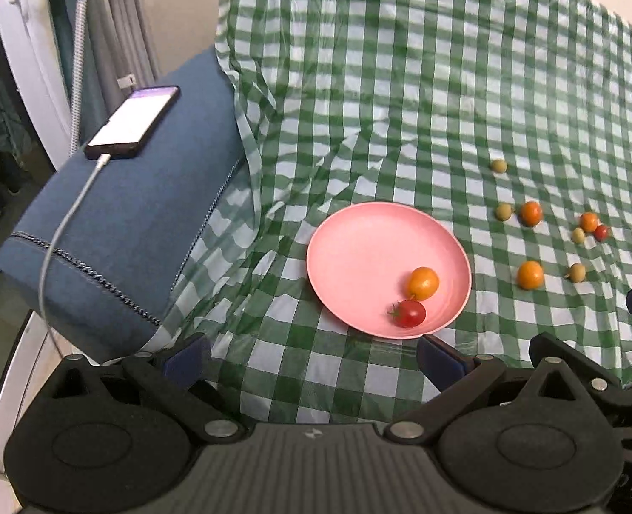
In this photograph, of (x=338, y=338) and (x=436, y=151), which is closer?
(x=338, y=338)

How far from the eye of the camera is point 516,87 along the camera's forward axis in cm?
51.4

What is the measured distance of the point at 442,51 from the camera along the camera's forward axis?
1.697ft

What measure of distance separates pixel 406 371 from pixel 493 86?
0.605 meters

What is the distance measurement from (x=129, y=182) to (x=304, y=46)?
0.469 meters

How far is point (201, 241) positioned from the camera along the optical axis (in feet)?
1.206

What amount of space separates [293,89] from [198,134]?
11.20 inches

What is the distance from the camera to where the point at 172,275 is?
31.2cm

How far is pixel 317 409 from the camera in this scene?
286mm

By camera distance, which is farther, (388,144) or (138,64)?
(138,64)

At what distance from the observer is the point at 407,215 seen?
415 millimetres

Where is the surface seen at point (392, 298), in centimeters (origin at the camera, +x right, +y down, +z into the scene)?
(8.7, 4.8, 35.3)

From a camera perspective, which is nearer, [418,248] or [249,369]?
[249,369]

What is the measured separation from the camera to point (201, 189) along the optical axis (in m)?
0.367

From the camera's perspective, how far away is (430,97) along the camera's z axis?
0.565 meters

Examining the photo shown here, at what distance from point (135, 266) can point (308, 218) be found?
242mm

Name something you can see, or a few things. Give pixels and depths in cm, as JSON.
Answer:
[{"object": "green-checked cloth", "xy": [409, 82], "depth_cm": 56.1}, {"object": "orange kumquat-like fruit", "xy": [423, 283], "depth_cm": 33.2}, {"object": "pink plate", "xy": [358, 248], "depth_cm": 39.6}, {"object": "blue cushion", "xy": [124, 239], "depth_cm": 24.8}, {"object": "phone", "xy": [133, 121], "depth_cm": 30.3}, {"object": "red cherry tomato", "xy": [409, 314], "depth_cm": 31.8}]

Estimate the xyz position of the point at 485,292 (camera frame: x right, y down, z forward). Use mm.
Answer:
(213, 44, 356)
